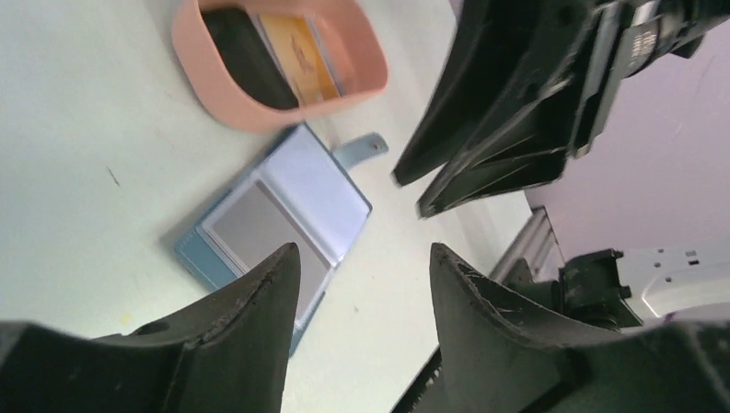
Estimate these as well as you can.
1. The black card at <242, 60> from the salmon-pink tray at <253, 120>, distance (m)? Roughly is fine. Return JSON.
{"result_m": 0.06}
2. How much distance lies between the holder at <190, 63> and the spot at pixel <252, 378>, point to point (m)? Roughly is fine. Return JSON.
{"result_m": 0.22}
3. the depth at the salmon-pink tray at <253, 120> (m)? Roughly is fine. Return JSON.
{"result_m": 0.26}
